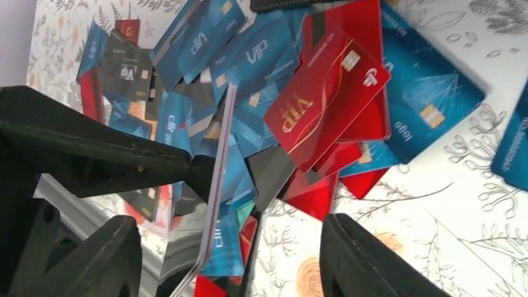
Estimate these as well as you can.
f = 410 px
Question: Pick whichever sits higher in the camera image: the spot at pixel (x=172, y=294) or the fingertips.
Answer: The fingertips.

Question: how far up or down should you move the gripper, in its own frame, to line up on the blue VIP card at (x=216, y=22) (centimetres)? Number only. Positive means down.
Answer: 2.5

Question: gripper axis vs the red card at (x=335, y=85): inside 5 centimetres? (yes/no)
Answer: No.

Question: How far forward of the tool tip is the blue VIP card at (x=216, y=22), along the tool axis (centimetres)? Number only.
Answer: 27.3

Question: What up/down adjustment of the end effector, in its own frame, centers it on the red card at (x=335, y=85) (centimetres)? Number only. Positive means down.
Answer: 3.5

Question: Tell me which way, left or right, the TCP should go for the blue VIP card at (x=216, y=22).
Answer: left

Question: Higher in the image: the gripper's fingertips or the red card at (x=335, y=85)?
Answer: The red card at (x=335, y=85).

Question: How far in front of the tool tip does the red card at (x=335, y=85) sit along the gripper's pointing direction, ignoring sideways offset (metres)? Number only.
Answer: 0.163

